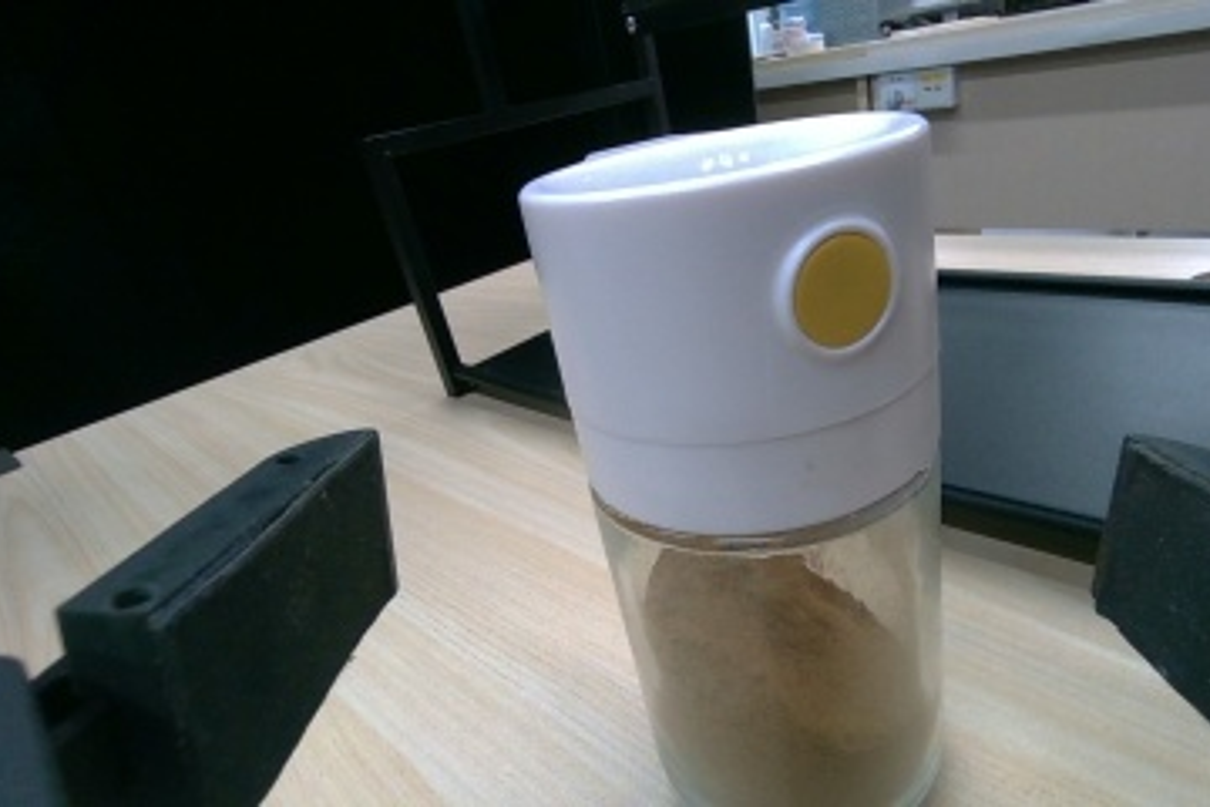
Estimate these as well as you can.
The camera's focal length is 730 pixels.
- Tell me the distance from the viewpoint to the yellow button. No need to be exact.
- approximately 10 cm
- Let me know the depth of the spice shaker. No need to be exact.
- approximately 9 cm
